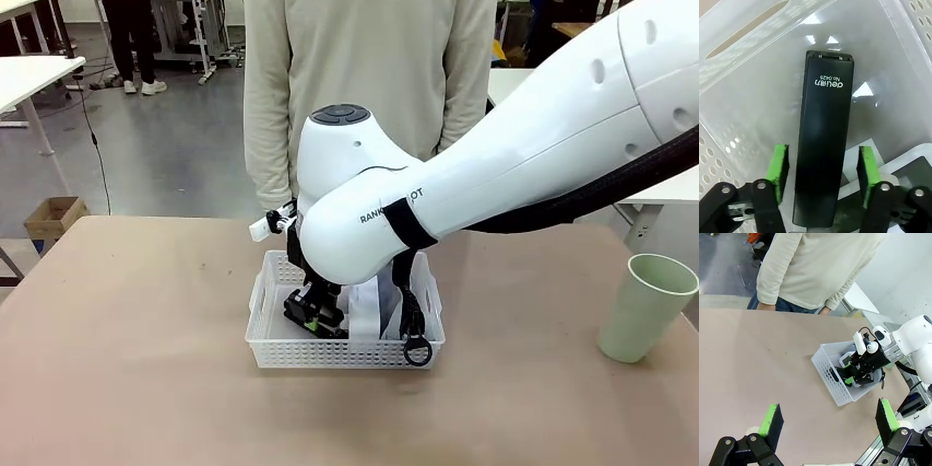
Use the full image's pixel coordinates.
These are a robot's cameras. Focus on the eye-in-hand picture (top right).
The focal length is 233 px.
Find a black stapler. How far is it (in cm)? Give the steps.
Location: (821, 133)
Endpoints: (799, 137), (846, 142)
Size in the image = √((846 − 799)² + (142 − 137)²) = 47 px
Real size ≈ 3.0 cm
Distance = focal length × real size / size in the image = 233 × 3.0 / 47 = 14.9 cm
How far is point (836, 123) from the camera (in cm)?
14.2
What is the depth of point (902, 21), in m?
0.16
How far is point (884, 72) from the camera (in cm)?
17.1
